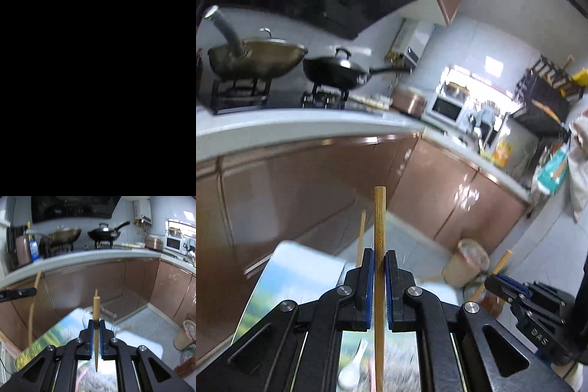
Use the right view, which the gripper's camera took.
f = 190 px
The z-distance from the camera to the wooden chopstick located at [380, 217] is 117mm.
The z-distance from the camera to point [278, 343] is 38mm.
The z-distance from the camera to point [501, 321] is 750mm.
